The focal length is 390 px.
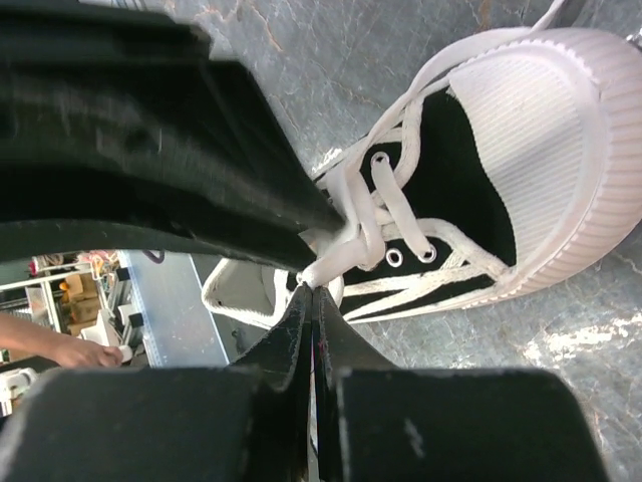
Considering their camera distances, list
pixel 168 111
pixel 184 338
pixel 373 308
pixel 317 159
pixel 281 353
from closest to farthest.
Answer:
pixel 281 353 → pixel 168 111 → pixel 373 308 → pixel 317 159 → pixel 184 338

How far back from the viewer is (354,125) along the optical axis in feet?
0.812

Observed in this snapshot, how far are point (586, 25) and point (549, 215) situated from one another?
7.6cm

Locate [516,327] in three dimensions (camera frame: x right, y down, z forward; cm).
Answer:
(9.4, 4.1, 18.6)

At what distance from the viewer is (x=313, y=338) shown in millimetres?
99

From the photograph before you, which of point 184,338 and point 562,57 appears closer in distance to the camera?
point 562,57

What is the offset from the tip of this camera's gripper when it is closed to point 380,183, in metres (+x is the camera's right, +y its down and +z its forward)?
(0.028, -0.045, 0.016)

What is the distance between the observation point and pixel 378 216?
170 millimetres

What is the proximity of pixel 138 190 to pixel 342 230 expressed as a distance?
79mm

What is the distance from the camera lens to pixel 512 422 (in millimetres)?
31

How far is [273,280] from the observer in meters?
0.283

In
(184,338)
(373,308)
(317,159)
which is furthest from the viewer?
(184,338)

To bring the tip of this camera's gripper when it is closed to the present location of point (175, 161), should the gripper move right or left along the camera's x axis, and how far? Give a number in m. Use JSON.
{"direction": "left", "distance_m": 0.043}

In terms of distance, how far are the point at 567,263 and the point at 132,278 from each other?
85.0 centimetres

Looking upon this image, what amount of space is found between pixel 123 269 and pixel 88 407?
3.012 feet

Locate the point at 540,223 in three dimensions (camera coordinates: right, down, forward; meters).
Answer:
(0.076, -0.006, 0.134)

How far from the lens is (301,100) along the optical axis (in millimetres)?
286

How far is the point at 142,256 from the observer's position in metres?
0.728

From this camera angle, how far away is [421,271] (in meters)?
0.169

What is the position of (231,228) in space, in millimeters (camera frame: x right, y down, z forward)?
(-36, -5, 159)

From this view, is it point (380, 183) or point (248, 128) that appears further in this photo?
point (380, 183)

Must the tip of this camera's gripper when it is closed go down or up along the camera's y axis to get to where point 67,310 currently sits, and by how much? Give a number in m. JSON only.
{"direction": "down", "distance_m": 0.591}

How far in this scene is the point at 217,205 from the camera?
15.7cm

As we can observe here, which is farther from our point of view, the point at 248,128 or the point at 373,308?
the point at 373,308

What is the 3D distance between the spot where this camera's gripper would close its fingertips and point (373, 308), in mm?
52

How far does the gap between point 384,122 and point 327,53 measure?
114 millimetres

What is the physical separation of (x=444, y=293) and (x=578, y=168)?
70 millimetres
